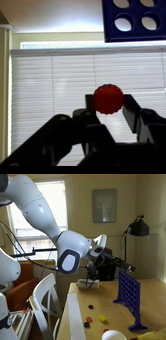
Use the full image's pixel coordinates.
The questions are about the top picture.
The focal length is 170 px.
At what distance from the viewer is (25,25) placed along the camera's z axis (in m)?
0.673

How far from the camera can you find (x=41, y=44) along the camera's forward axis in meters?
0.801

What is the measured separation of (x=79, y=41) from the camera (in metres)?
0.823

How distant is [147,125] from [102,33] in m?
0.774

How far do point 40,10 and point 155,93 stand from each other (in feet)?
1.993

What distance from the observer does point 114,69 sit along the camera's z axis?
79.0 centimetres

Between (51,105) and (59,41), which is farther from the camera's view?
(59,41)

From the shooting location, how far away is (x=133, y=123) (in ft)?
0.458

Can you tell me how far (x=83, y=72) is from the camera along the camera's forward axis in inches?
30.36

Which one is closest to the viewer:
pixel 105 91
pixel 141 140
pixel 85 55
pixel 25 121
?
pixel 141 140

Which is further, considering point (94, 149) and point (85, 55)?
point (85, 55)

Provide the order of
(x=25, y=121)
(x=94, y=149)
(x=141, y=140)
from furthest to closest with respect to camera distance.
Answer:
(x=25, y=121) > (x=141, y=140) > (x=94, y=149)

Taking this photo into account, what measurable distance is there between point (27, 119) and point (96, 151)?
686 millimetres

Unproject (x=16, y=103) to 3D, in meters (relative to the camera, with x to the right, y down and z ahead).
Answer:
(-0.286, 0.090, 0.718)

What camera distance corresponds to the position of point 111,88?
162 millimetres

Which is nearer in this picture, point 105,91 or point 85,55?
point 105,91

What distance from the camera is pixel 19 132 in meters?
0.701

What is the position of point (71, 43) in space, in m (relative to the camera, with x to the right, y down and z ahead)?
(-0.053, -0.191, 0.814)

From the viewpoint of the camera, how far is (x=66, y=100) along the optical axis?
74.4cm

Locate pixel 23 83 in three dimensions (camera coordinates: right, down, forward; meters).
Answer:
(-0.263, 0.002, 0.734)

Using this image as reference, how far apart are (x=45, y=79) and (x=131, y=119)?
2.104 feet

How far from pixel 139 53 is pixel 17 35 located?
0.580m

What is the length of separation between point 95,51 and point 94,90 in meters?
0.180
